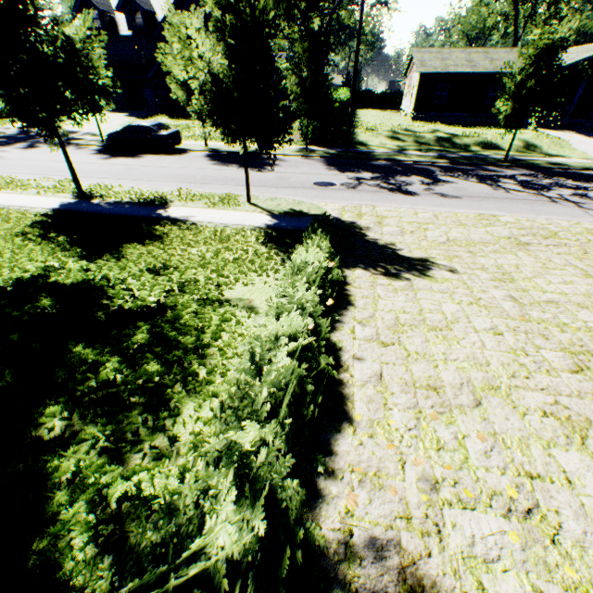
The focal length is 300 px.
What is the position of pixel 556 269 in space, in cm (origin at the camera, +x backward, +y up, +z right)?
(-712, 66, 624)

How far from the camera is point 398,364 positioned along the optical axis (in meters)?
4.02

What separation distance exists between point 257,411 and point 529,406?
3.17 m

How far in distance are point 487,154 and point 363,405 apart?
79.1ft

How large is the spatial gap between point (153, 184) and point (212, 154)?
296 inches

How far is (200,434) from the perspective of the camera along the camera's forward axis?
2762 mm

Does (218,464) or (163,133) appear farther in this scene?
(163,133)

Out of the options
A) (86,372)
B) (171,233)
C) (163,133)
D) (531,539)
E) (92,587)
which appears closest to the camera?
(92,587)

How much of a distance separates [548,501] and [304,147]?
22.5 meters

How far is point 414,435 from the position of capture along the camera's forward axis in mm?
3078

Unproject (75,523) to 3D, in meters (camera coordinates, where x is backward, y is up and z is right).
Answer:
(-2.08, -1.59, -1.55)

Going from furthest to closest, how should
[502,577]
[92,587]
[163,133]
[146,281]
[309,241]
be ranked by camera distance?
[163,133]
[309,241]
[146,281]
[502,577]
[92,587]

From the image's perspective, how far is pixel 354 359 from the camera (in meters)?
4.07

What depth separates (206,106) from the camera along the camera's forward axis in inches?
344

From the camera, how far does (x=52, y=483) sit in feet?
7.55

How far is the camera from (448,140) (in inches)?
910

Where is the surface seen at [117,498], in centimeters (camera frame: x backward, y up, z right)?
(-217, -148, -131)

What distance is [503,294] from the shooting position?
5.90 m

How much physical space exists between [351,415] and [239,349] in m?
1.70

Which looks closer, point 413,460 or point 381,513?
point 381,513

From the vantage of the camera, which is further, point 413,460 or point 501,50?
point 501,50

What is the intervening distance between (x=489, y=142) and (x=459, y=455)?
27.1 m

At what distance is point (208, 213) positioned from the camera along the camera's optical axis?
9.98 meters
